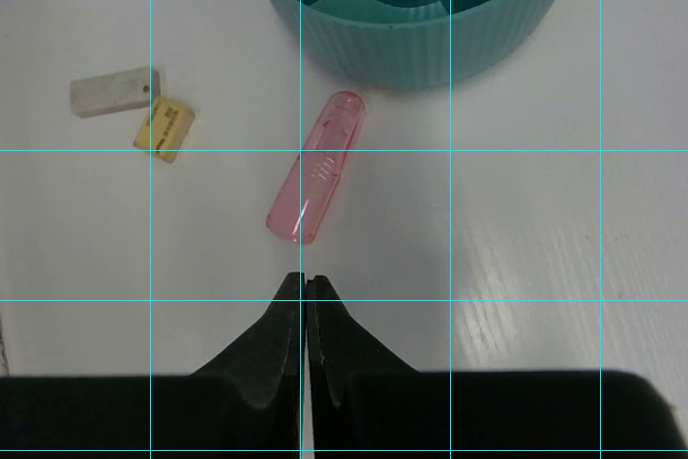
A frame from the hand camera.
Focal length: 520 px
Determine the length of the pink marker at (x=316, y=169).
8.5cm
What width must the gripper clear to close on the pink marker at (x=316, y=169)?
2.4cm
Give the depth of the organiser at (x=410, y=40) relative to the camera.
19.9cm
